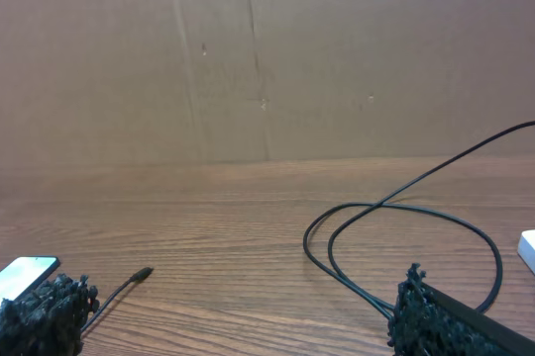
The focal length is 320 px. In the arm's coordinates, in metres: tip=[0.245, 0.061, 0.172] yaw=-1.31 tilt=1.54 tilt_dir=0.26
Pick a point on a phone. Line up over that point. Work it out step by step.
Phone: at (27, 271)
Going straight down, the gripper lands: below the picture
Gap right in the picture ≈ -0.321 m
Gap up in the picture ≈ 0.255 m
Picture right, in the arm's axes = (cos(yaw), sin(yaw)) = (cos(-1.31), sin(-1.31)) = (0.258, -0.966)
Picture up, in the arm's axes = (-sin(yaw), cos(yaw)) = (0.966, 0.258)
Move = gap right × picture right + gap up × picture up = -0.321 × (0.258, -0.966) + 0.255 × (0.966, 0.258) = (0.164, 0.376) m
Goal = tip + move = (0.245, 0.061) + (0.164, 0.376) = (0.409, 0.437) m
Distance to move = √(0.164² + 0.376²) = 0.410 m
Lined up to begin with (within 0.02 m)? 0.410 ≥ 0.02, so no
